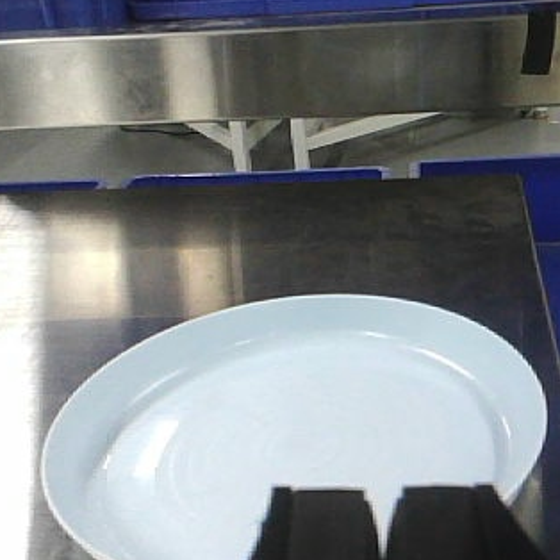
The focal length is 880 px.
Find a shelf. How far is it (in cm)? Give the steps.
Pixel: (345, 63)
Edges: (375, 23), (381, 112)
Apparent size = sqrt((381 - 375)^2 + (112 - 23)^2) = 89 px
Actual size ≈ 5.6 cm
Depth = focal length * actual size / apparent size = 880 * 5.6 / 89 = 55.4 cm
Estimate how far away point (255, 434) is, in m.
0.35
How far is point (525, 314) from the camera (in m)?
0.43
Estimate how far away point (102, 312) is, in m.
0.46
